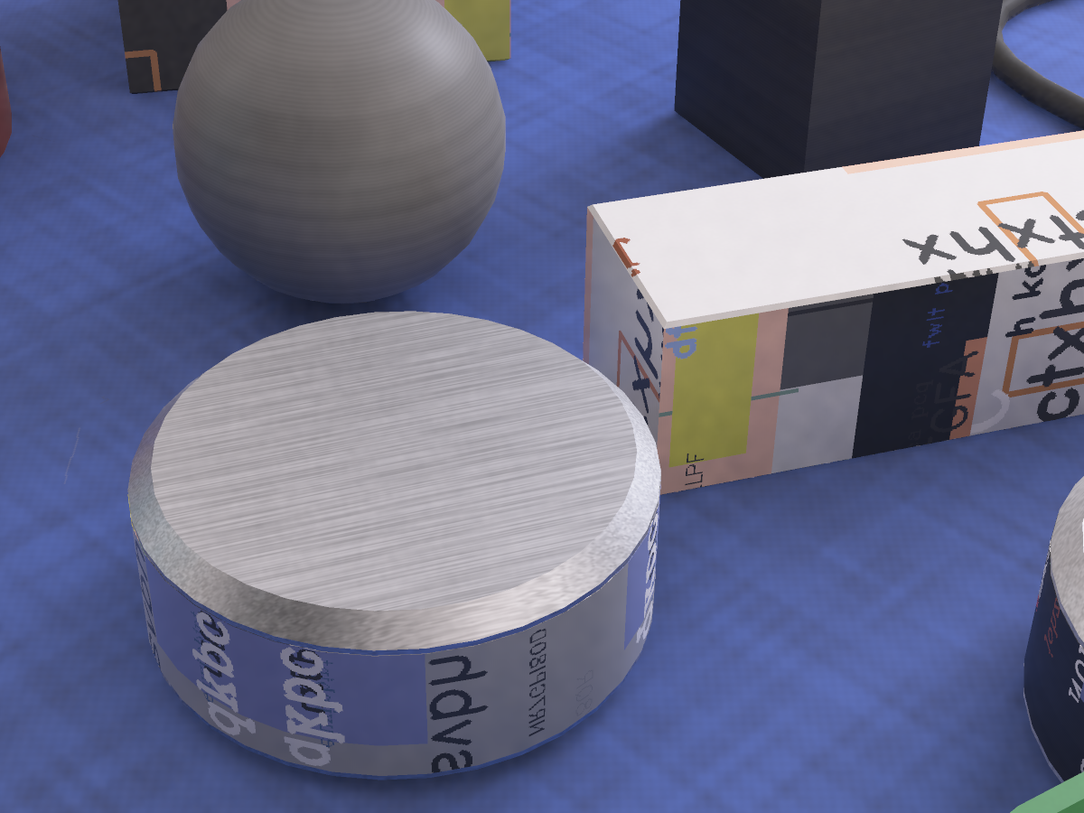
Query: distance camera the point at [810, 326]
[cm] Roughly is fine.
Result: It's about 34 cm away.
Query: distance camera the can seen at [397, 544]
[cm] Roughly is fine.
Result: It's about 29 cm away.
Query: distance camera the ball seen at [339, 143]
[cm] Roughly is fine.
Result: It's about 36 cm away.
Query: distance camera the point at [241, 239]
[cm] Roughly is fine.
Result: It's about 38 cm away.
Query: distance camera the point at [811, 735]
[cm] Roughly is fine.
Result: It's about 31 cm away.
Query: distance camera the point at [111, 44]
[cm] Roughly is fine.
Result: It's about 50 cm away.
Query: What depth would a depth sensor at the camera report for the point at [776, 465] (cm)? Roughly is fine.
Result: Its depth is about 36 cm.
Query: Between the ball seen at [339, 143] and the can seen at [397, 544], what's the distance (cm)? Roughly is fine.
Result: Best guess: 10 cm.
